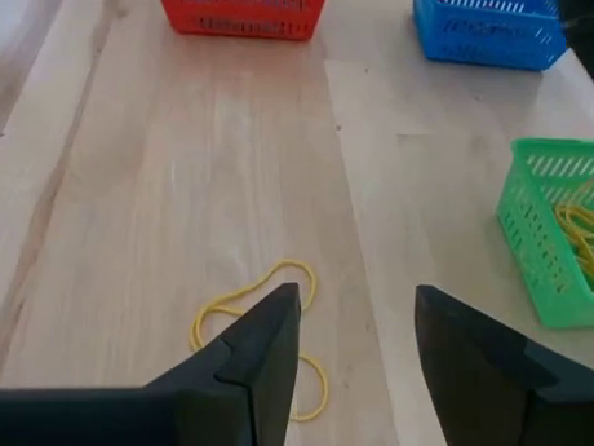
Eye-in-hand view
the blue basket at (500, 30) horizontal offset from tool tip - right by 14.8 cm
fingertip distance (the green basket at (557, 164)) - 22.2 cm
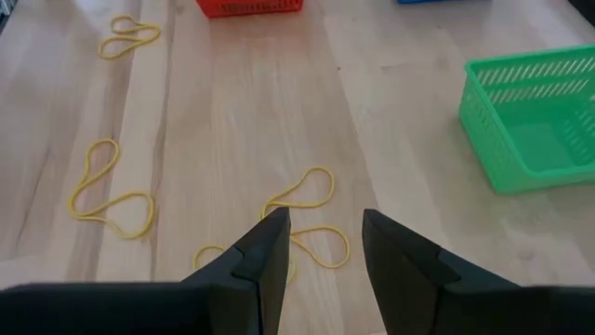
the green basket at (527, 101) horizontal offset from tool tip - right by 21.1 cm
